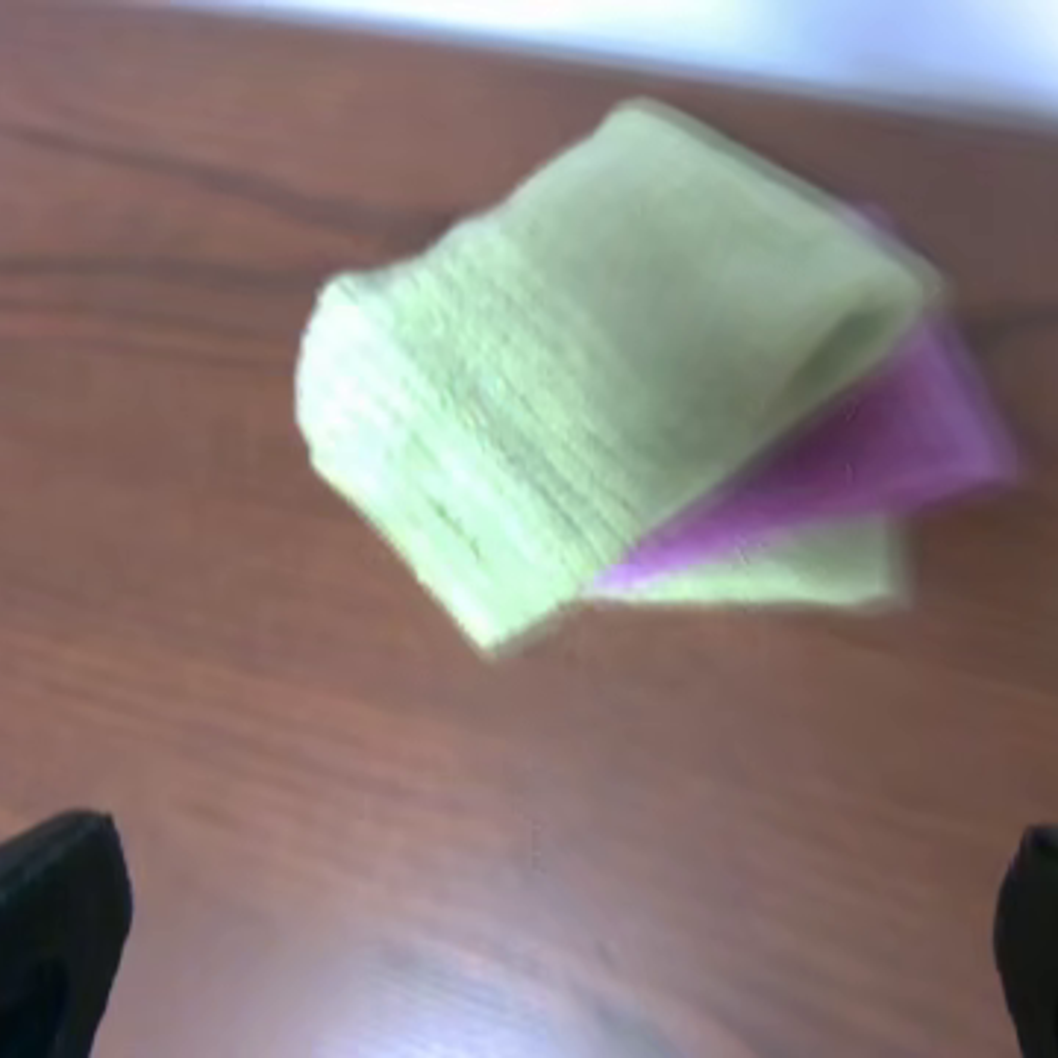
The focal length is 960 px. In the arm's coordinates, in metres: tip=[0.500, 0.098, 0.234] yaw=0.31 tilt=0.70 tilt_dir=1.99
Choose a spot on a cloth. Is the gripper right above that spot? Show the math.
Cloth: pixel (562, 368)
Spot straight below the gripper: (618, 797)
Gap right in the picture ≈ -0.011 m
Gap up in the picture ≈ 0.116 m
Picture right, in the arm's axes = (cos(yaw), sin(yaw)) = (cos(0.31), sin(0.31)) = (0.952, 0.305)
Picture up, in the arm's axes = (-sin(yaw), cos(yaw)) = (-0.305, 0.952)
Move = gap right · picture right + gap up · picture up = -0.011 · (0.952, 0.305) + 0.116 · (-0.305, 0.952) = (-0.046, 0.107) m
Goal = tip + move = (0.500, 0.098) + (-0.046, 0.107) = (0.454, 0.205) m
Length of the move = √((-0.046)² + 0.107²) = 0.116 m
Lined up (within 0.02 m)? 0.116 ≥ 0.02, so no
